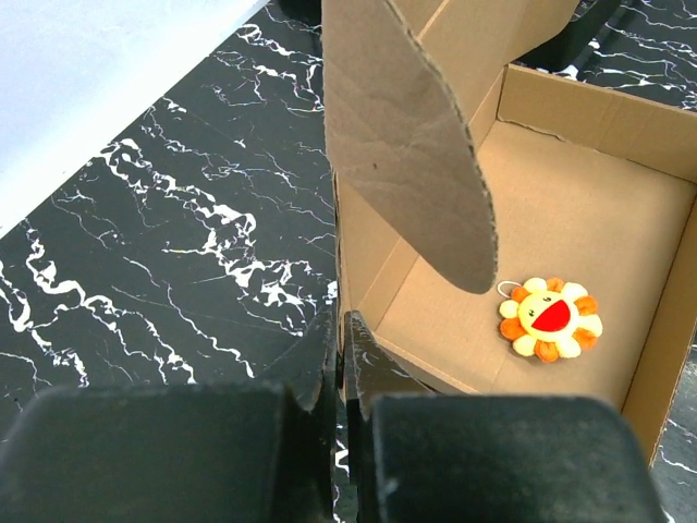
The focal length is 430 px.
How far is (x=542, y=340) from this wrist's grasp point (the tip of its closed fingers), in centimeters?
20.5

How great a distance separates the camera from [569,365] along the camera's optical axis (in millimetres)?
305

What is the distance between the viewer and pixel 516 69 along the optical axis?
1.135 feet

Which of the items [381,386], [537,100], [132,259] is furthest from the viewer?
[132,259]

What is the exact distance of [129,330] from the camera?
0.36m

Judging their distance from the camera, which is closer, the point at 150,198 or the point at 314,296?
the point at 314,296

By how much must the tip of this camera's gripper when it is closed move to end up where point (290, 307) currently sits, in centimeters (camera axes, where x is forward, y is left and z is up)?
(20.5, 4.8, -1.6)

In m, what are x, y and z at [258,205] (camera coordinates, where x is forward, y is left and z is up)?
(0.401, 0.086, 0.057)

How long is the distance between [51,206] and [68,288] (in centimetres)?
10.4

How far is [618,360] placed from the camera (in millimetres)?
301

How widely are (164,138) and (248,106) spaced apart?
96 mm

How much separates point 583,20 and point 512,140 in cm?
10.8

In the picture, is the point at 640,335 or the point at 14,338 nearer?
the point at 640,335

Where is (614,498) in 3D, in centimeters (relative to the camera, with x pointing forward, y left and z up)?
(2.9, -1.8, -1.6)

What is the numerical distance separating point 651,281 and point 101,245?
477 mm

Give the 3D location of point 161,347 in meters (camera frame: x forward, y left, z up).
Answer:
(0.354, 0.158, -0.068)

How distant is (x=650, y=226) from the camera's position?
0.34 meters

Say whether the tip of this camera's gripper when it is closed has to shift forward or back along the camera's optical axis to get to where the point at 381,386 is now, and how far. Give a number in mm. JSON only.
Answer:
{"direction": "back", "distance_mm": 67}

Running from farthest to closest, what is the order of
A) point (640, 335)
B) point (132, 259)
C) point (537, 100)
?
1. point (132, 259)
2. point (537, 100)
3. point (640, 335)

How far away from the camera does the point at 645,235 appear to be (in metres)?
0.34

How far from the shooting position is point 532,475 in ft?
0.10

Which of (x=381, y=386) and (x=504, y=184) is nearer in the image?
(x=381, y=386)

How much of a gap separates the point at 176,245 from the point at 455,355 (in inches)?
10.48

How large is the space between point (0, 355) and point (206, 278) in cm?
19.3

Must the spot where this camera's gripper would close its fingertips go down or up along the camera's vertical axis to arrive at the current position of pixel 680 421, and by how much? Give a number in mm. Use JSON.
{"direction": "down", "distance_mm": 85}

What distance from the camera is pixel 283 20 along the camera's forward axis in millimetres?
509

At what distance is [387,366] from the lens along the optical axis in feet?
0.31
